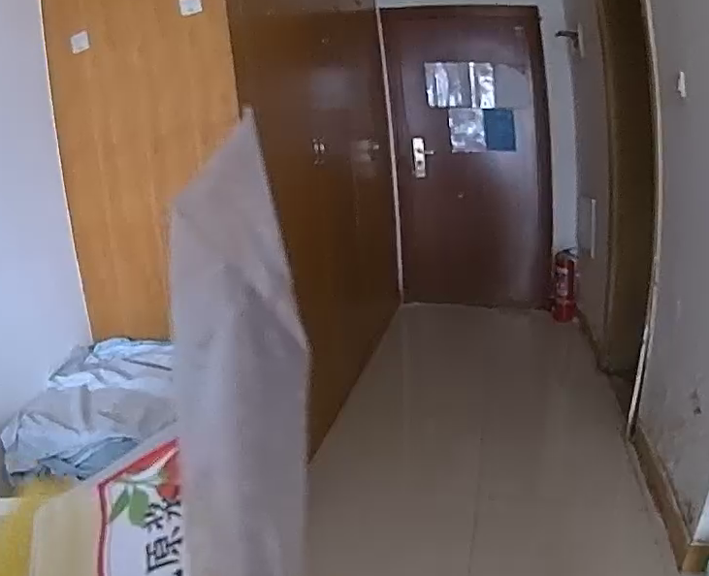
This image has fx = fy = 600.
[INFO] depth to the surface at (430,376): 2.78 meters
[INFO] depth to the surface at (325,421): 2.20 meters
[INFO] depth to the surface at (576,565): 1.44 meters
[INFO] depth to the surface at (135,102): 1.49 meters
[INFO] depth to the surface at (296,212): 1.88 meters
